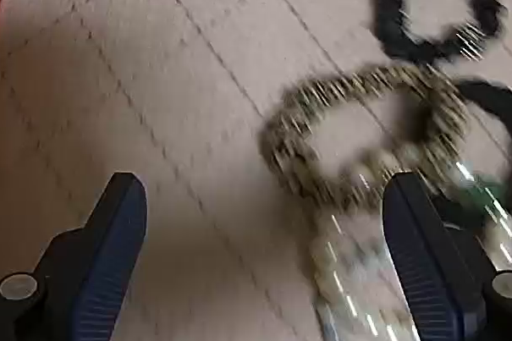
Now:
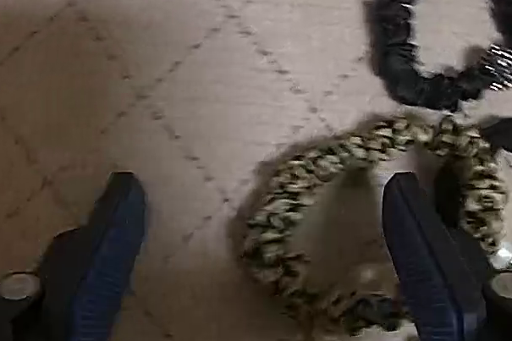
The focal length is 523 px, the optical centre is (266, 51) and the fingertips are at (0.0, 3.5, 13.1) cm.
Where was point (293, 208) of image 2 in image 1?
[306, 120]
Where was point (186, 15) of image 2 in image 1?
out of view
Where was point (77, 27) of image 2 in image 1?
out of view
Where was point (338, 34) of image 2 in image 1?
[349, 3]
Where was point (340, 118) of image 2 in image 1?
[345, 62]
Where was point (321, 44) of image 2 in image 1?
[335, 9]
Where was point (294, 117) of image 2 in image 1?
[311, 57]
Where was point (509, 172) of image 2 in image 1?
[472, 118]
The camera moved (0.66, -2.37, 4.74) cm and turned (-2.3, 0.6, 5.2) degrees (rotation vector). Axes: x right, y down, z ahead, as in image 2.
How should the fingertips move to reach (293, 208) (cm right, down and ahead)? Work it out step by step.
Same point in image 1: (306, 120)
Lens distortion: small
Corrected for the turn = (306, 120) rotated by (2.3, -0.6, -5.2) degrees = (305, 95)
Parallax in y = 95 − 208 = -113 px
Pixels from centre = 95 − 51 = 44 px
Depth = (focal length × move down − pixels from centre × move ahead) ÷ parallax = (523 × (-2.37) − 44 × 4.74) ÷ (-113) = (-1239.51 − 208.56) ÷ (-113) = -1448.07 ÷ (-113) = 12.8 cm
Right of the camera ≈ 0.7 cm
Down from the camera ≈ 4.0 cm
From the fingertips = (right, down, depth) − fingertips = (0.7, 4.0, 12.8) − (0.0, 3.5, 13.1) = (0.7, 0.5, -0.3) cm
Between the fingers? yes
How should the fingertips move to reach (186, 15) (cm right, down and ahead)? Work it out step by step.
Same point in image 1: out of view, so can't triangulate
Estimated depth ≈ 14.4 cm
Right of the camera = (x − centre x) × depth ÷ focal length = (186 − 266) × 14.4 ÷ 523 = -2.2 cm
Down from the camera = (y − centre y) × depth ÷ focal length = (15 − 51) × 14.4 ÷ 523 = -1.0 cm
From the fingertips = (right, down, depth) − fingertips = (-2.2, -1.0, 14.4) − (0.0, 3.5, 13.1) = (-2.2, -4.5, 1.3) cm
Between the fingers? no
